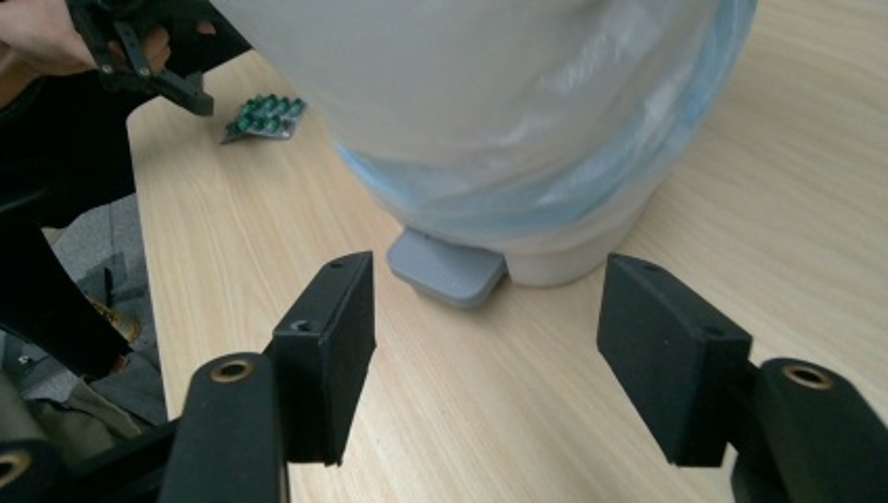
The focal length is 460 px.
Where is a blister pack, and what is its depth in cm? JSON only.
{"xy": [262, 114], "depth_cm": 42.8}
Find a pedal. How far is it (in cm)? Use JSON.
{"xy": [449, 269], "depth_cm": 25.6}
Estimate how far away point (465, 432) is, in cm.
23.2
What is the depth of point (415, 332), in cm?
27.2
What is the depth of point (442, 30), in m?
0.13
